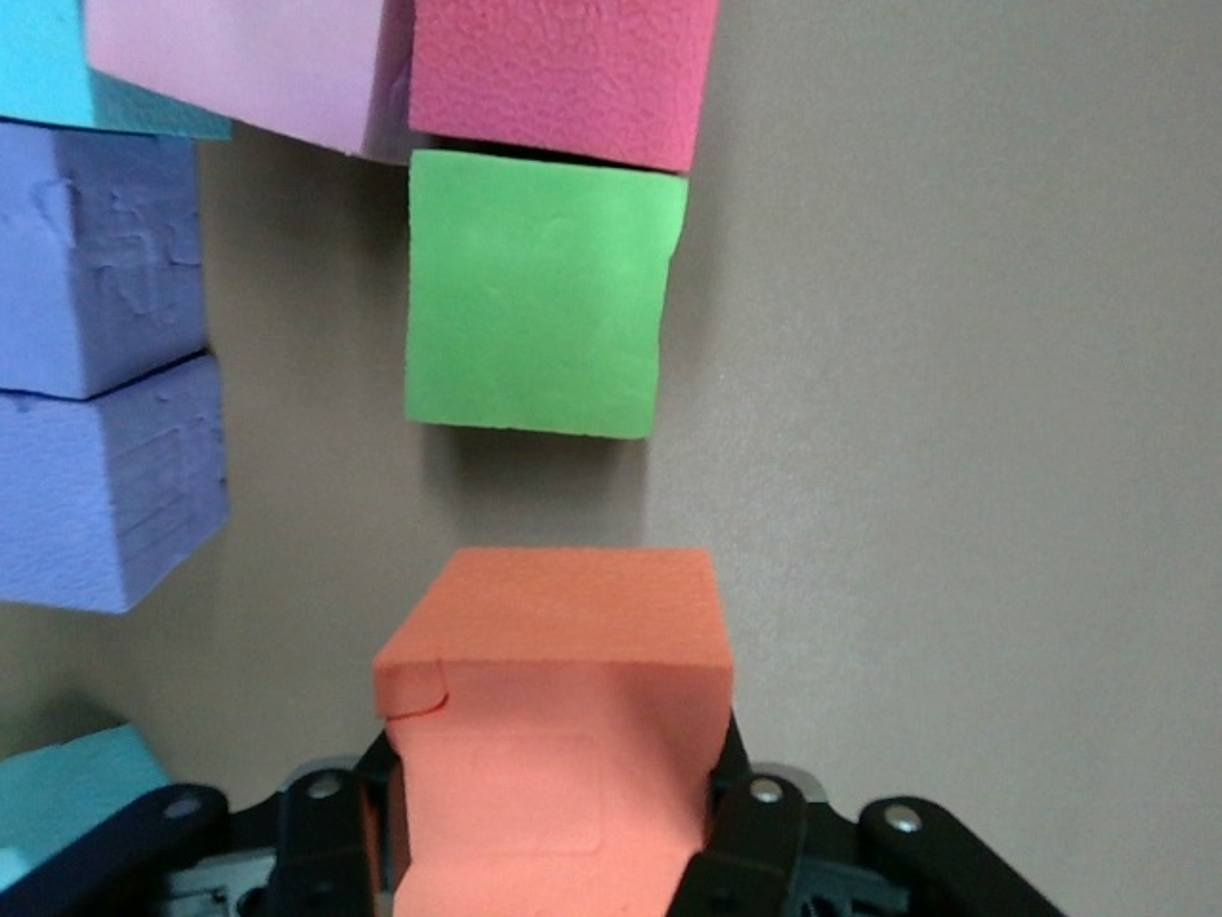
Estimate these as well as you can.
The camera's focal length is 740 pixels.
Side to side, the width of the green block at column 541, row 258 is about 55 mm.
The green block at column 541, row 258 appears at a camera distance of 160 mm.
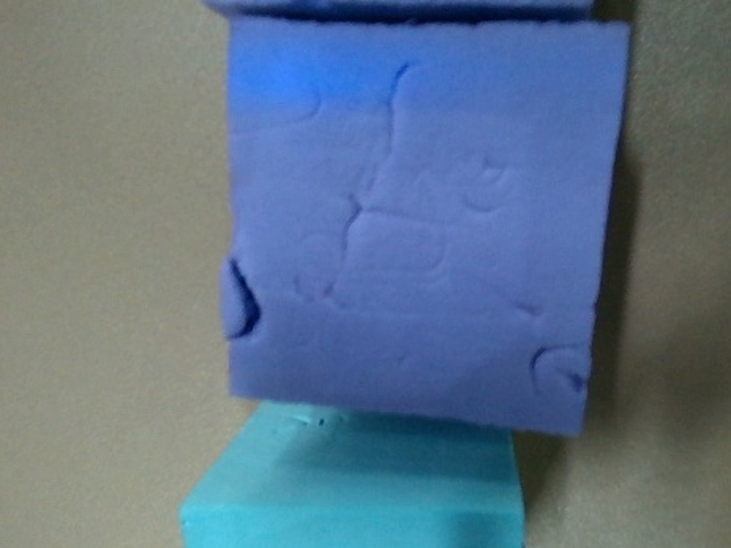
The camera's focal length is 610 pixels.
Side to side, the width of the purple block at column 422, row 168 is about 57 mm.
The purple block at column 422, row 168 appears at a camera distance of 91 mm.
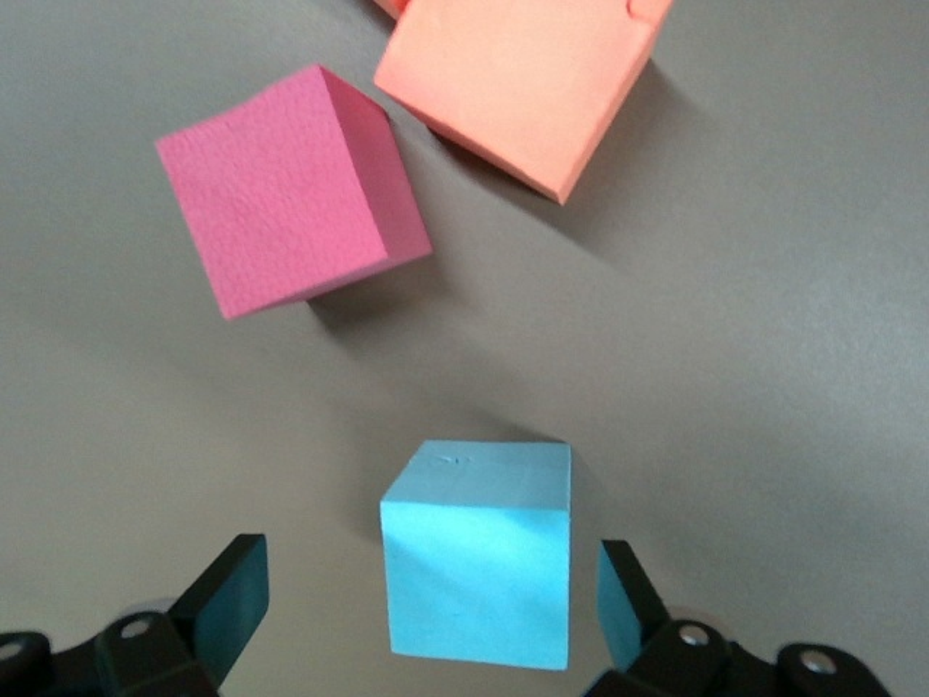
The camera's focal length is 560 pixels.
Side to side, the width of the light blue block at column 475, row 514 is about 59 mm.
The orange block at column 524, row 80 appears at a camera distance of 149 mm.
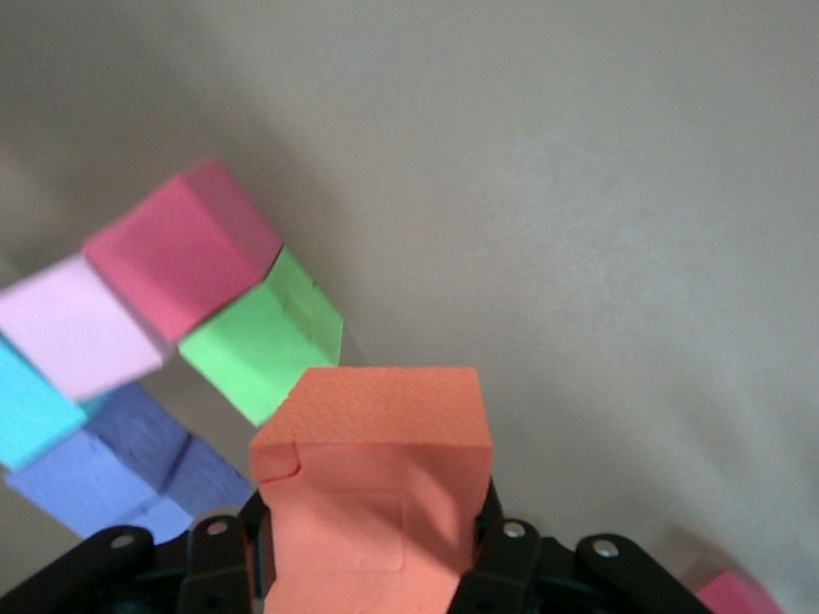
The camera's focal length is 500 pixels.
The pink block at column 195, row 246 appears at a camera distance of 229 mm.
